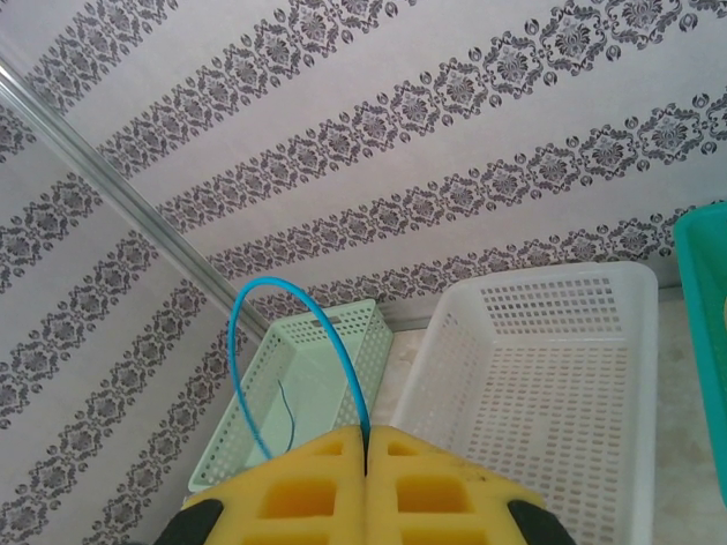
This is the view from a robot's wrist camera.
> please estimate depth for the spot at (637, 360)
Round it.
Its depth is about 52 cm.
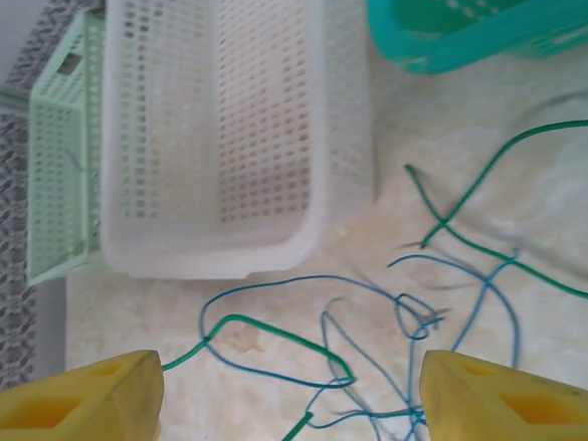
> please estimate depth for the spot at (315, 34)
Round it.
Its depth is about 19 cm.
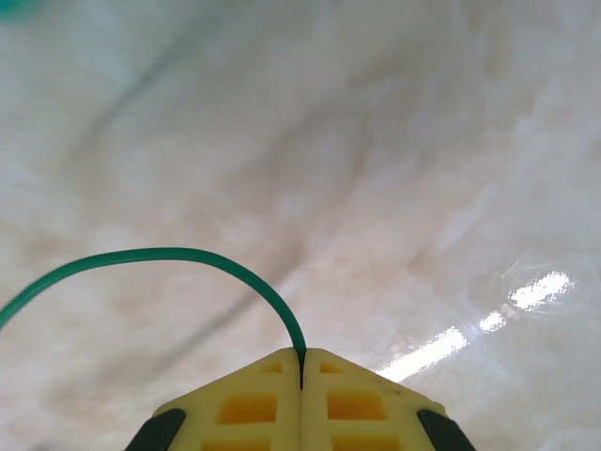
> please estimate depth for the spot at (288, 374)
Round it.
Its depth is about 8 cm.
